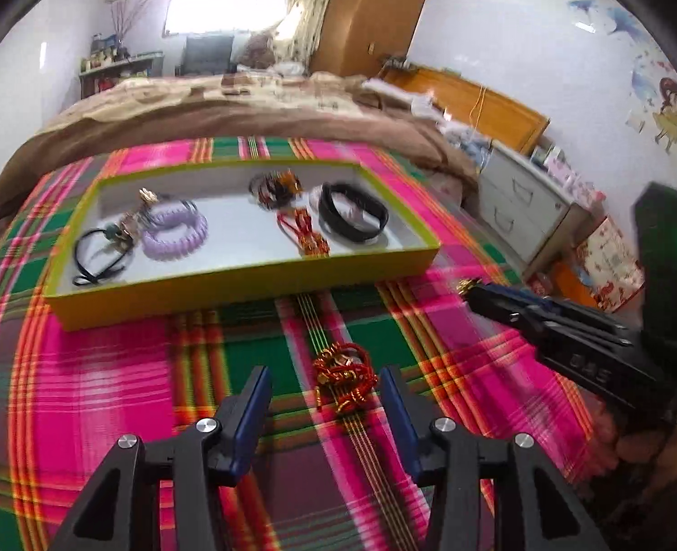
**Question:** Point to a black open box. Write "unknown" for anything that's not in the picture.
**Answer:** unknown

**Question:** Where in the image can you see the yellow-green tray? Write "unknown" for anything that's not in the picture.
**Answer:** column 241, row 290

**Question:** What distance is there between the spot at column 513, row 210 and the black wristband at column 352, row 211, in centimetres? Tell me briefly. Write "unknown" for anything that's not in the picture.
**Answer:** Straight line: 91.0 centimeters.

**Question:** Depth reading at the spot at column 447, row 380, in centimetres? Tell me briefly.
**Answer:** Approximately 16.3 centimeters.

